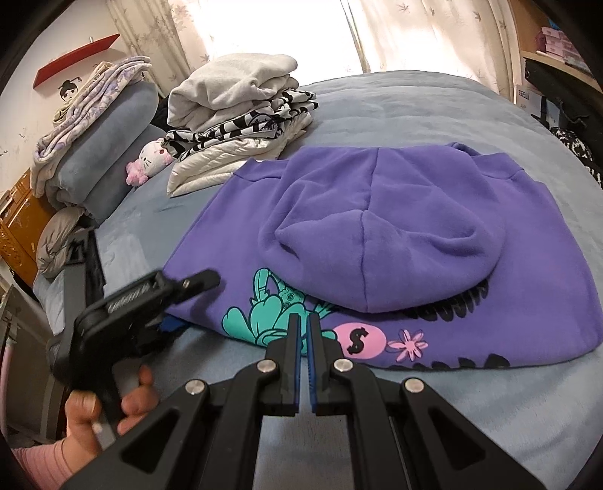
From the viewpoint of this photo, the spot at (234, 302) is 20.1 cm away.
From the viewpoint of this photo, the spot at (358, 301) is 14.6 cm away.
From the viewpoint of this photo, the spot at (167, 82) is 106.1 cm away.
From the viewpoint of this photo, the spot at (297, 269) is 17.5 cm away.
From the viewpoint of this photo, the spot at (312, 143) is 43.9 cm away.
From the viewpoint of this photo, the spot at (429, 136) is 34.8 cm away.
